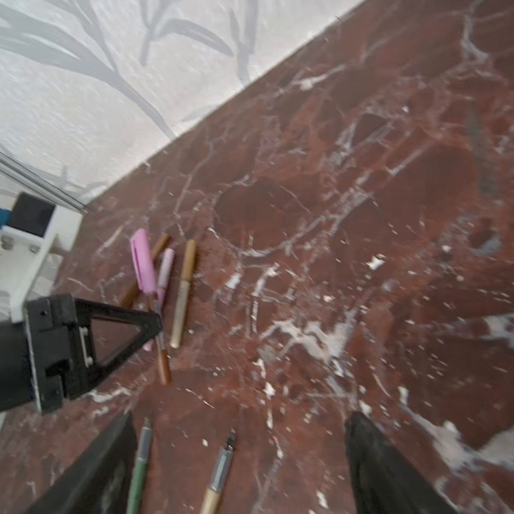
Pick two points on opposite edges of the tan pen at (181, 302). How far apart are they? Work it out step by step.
True size ≈ 13.9 cm
Endpoints: (174, 348), (192, 240)
Size in pixels = √((192 − 174)² + (348 − 240)²) = 109 px
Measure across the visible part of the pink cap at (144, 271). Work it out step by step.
True size ≈ 5.8 cm
Endpoints: (136, 231), (149, 294)
Size in pixels = √((149 − 136)² + (294 − 231)²) = 64 px
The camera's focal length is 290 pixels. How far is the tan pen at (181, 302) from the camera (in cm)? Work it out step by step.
Distance from the camera = focal length × true size / size in pixels = 290 × 13.9 / 109 = 37.0 cm
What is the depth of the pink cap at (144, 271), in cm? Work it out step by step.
Distance from the camera = focal length × true size / size in pixels = 290 × 5.8 / 64 = 26.3 cm
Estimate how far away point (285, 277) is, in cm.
30.3
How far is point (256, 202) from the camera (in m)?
0.380
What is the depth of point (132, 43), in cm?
51.7
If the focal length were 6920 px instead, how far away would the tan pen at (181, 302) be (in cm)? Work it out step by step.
Distance from the camera = focal length × true size / size in pixels = 6920 × 13.9 / 109 = 882.5 cm
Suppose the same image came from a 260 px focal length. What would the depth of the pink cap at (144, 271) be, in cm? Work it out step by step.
Distance from the camera = focal length × true size / size in pixels = 260 × 5.8 / 64 = 23.6 cm
